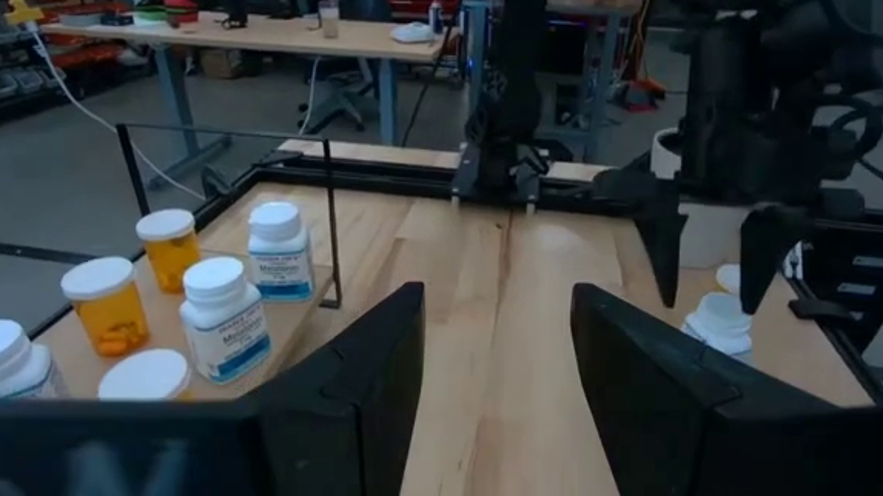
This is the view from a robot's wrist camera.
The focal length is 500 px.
In physical terms, which is narrower: the white bottle at [222, 316] or the white cap at [104, 274]? Answer: the white cap
To get the white bottle at [222, 316] over to the white-capped bottle at [11, 370], would it have to go right or left in the image? Answer: left
Which vertical direction in the frame gets the white cap at [104, 274] over to the white-capped bottle at [11, 370]? Answer: down
If the camera stays put, does the white cap at [104, 274] need to go right or left to end up horizontally centred? Answer: right
